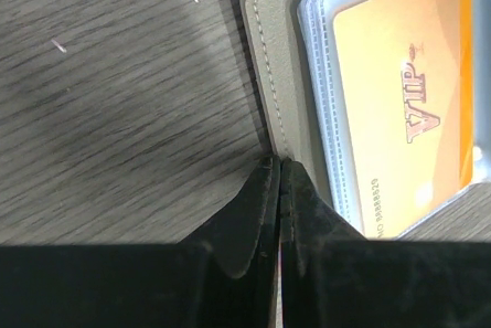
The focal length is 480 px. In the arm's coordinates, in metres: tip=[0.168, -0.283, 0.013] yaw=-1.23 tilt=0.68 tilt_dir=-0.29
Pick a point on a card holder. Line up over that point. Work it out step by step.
Card holder: at (384, 165)
Spot straight below the gripper: (271, 167)
Error right in the image ≈ 0.034 m
Error up in the image ≈ -0.002 m
Image right, in the arm's axes = (cos(yaw), sin(yaw)) = (cos(-1.23), sin(-1.23)) = (0.334, -0.942)
Image up, in the arm's axes = (-sin(yaw), cos(yaw)) = (0.942, 0.334)
Move = error right × image right + error up × image up = 0.034 × (0.334, -0.942) + (-0.002) × (0.942, 0.334) = (0.009, -0.033) m
Target = tip + move = (0.168, -0.283) + (0.009, -0.033) = (0.177, -0.316) m
Distance to move = √(0.009² + (-0.033)²) = 0.034 m
Lined up before the move (within 0.02 m)? 0.034 ≥ 0.02, so no
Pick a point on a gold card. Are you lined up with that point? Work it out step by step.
Gold card: at (404, 30)
Spot straight below the gripper: (271, 167)
Error right in the image ≈ 0.039 m
Error up in the image ≈ 0.042 m
Image right, in the arm's axes = (cos(yaw), sin(yaw)) = (cos(-1.23), sin(-1.23)) = (0.334, -0.942)
Image up, in the arm's axes = (-sin(yaw), cos(yaw)) = (0.942, 0.334)
Move = error right × image right + error up × image up = 0.039 × (0.334, -0.942) + 0.042 × (0.942, 0.334) = (0.053, -0.023) m
Target = tip + move = (0.168, -0.283) + (0.053, -0.023) = (0.221, -0.306) m
Distance to move = √(0.053² + (-0.023)²) = 0.058 m
Lined up (within 0.02 m)? 0.058 ≥ 0.02, so no
